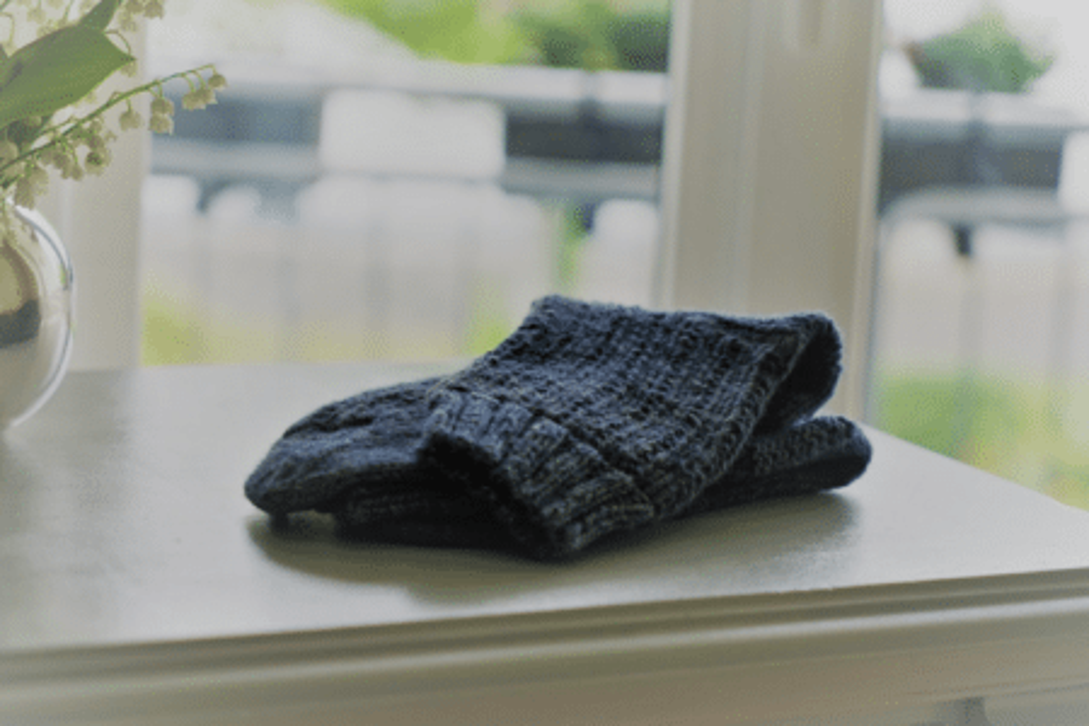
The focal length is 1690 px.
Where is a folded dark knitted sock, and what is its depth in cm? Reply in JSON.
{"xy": [444, 514], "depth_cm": 59.8}
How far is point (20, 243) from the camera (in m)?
0.715
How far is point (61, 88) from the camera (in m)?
0.640
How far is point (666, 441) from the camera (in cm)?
61.8
